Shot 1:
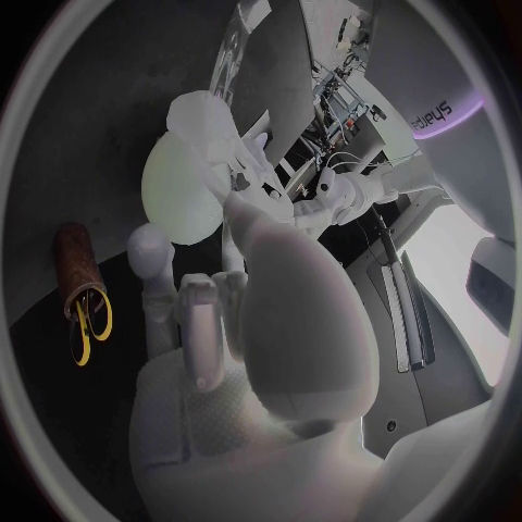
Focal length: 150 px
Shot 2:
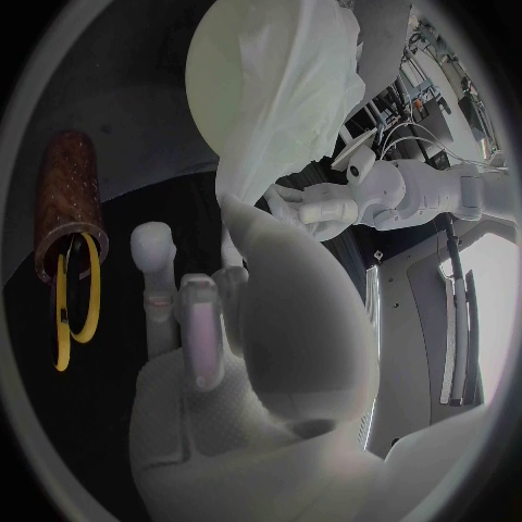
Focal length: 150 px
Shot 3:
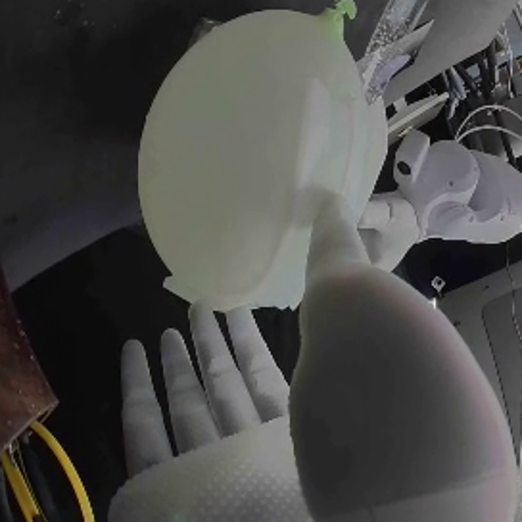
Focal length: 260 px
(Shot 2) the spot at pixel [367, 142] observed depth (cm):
112.7
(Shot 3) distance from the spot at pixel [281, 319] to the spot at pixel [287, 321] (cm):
2.9
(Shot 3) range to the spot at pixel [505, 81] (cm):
85.3
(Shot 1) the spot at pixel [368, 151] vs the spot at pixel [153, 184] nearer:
spot at pixel [153, 184]
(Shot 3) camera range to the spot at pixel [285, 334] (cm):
89.3
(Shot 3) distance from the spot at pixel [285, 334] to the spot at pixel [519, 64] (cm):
166.8
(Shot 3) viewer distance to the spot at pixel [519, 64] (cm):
77.9
